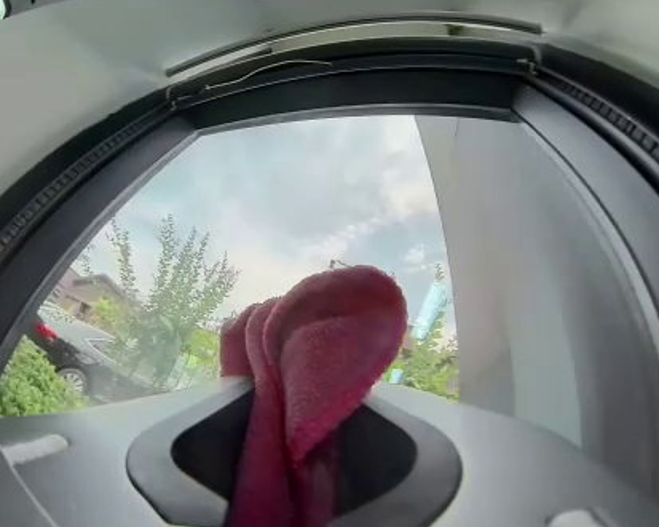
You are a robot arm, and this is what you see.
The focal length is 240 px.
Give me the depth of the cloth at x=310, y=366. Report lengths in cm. Around 8 cm
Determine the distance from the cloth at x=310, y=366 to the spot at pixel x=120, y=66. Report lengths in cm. Around 58 cm
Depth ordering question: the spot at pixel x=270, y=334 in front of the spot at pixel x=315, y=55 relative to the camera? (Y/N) Y
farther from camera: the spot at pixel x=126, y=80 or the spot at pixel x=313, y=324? The spot at pixel x=126, y=80
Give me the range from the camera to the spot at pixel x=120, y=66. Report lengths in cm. Around 27 cm
